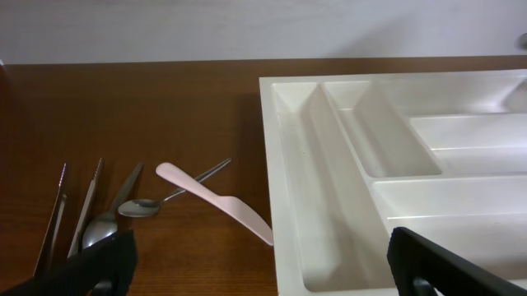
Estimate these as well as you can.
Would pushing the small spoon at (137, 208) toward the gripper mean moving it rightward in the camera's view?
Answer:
yes
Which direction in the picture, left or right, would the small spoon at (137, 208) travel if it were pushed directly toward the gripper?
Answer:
right
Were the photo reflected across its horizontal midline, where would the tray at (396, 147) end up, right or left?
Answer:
right
